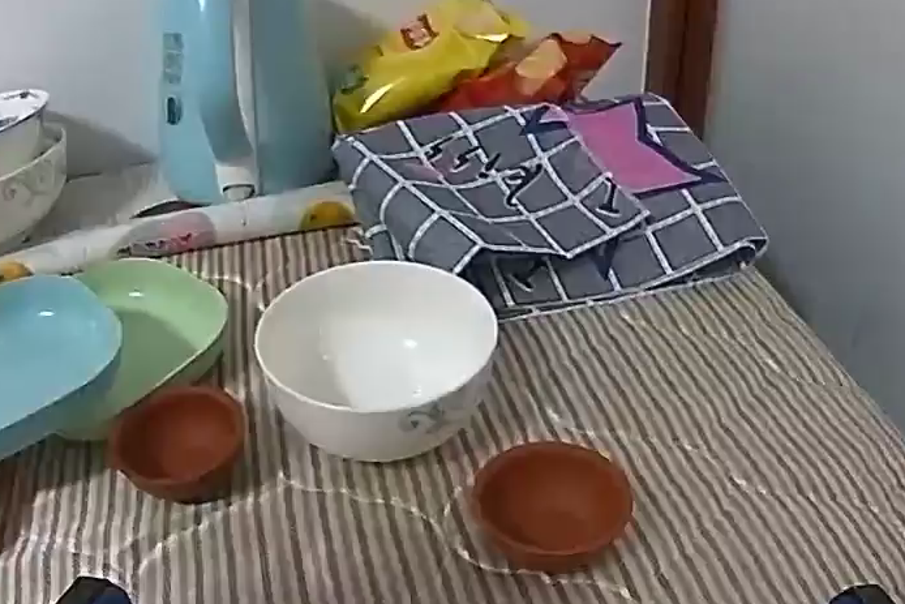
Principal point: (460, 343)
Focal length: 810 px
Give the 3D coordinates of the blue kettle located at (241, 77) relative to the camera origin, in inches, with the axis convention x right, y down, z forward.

-6.8, -8.0, 21.4

